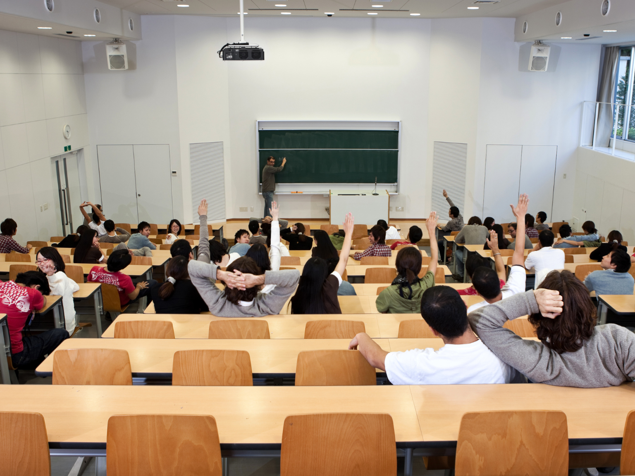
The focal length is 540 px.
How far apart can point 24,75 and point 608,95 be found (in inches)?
458

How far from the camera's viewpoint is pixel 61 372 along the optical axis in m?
3.31

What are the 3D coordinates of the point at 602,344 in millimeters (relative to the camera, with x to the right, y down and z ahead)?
(1398, 523, 2605)

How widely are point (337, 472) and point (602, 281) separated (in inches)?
157

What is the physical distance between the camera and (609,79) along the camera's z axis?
11.6 metres

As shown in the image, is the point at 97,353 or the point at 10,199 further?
the point at 10,199

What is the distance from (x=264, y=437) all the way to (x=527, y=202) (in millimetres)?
2960

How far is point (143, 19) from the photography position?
37.6 ft

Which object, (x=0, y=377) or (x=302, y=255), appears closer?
(x=0, y=377)

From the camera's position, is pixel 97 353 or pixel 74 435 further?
pixel 97 353

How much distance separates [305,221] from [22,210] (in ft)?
19.1

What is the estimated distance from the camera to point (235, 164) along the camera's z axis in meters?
12.4

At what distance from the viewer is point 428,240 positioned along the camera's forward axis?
11.9m

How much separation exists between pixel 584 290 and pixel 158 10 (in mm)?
10381

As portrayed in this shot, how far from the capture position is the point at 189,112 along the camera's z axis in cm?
1184

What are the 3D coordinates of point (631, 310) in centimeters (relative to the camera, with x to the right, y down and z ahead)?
(276, 64, 468)

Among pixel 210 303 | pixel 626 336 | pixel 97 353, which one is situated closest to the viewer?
pixel 626 336

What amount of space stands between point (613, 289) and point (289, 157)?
8291mm

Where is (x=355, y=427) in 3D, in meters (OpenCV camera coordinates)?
(0.17, 0.86, 2.45)

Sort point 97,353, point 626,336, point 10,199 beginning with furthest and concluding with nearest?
point 10,199 > point 97,353 > point 626,336

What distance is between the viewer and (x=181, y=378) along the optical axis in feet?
10.6

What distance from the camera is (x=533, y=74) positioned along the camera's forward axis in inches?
457

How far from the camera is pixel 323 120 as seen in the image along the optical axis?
12261mm
